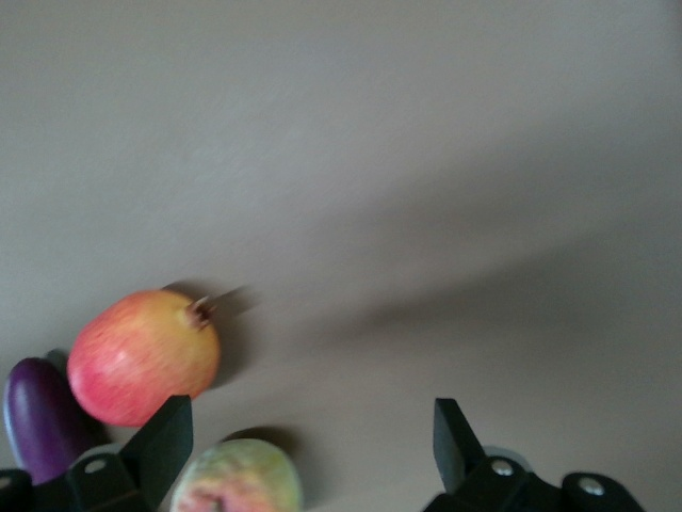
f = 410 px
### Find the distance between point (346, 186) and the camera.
~25 cm

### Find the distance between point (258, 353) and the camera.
~28 cm

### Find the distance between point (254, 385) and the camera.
~28 cm

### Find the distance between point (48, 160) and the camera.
~26 cm

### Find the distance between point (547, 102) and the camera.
~23 cm

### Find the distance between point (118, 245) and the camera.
~27 cm

